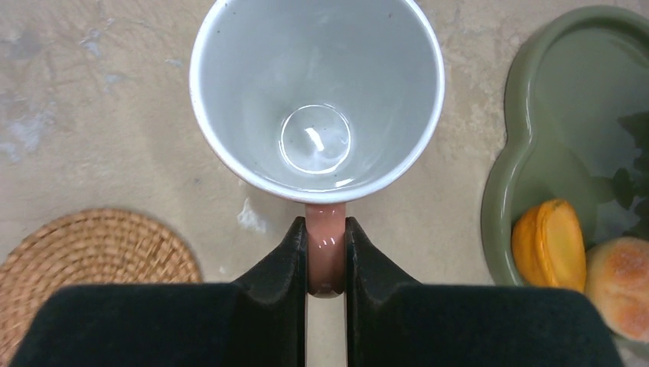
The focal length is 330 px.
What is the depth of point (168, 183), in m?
0.195
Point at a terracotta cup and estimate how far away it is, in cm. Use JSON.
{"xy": [316, 73], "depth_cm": 14.6}
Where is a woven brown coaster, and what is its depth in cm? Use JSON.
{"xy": [102, 245], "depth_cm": 18.2}
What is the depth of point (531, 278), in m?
0.200
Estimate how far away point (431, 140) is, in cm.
22.9
